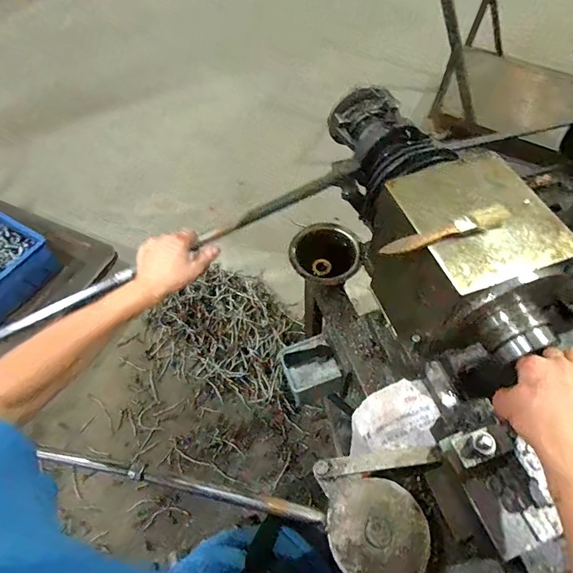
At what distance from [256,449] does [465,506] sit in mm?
976

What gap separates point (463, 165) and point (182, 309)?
1.208m

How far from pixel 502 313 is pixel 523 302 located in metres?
0.028

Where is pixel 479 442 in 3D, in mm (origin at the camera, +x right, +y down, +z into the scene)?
(180, 145, 379)

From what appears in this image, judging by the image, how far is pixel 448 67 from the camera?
179.2 cm

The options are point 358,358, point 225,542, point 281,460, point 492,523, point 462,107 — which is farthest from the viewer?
point 462,107

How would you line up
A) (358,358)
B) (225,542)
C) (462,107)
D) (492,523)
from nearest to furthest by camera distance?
(492,523), (225,542), (358,358), (462,107)

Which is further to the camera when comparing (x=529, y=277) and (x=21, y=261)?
(x=21, y=261)

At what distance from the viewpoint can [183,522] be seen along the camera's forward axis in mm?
1209

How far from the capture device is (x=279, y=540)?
57.1 centimetres

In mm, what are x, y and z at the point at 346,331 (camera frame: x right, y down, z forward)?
(109, 81, 742)

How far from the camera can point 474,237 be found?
44.7cm

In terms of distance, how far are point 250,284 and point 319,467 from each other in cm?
111.0

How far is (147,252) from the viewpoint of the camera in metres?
0.545

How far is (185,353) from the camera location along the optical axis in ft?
4.897

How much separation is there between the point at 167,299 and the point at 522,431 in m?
1.360

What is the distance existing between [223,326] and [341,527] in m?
1.036

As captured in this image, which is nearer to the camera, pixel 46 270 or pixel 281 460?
pixel 281 460

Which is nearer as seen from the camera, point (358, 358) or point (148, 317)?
point (358, 358)

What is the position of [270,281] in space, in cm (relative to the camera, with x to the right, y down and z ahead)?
(-6.4, -2.1, 167.5)

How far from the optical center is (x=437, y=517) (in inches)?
17.33

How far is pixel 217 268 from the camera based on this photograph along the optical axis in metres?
1.556

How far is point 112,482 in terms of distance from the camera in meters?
1.281
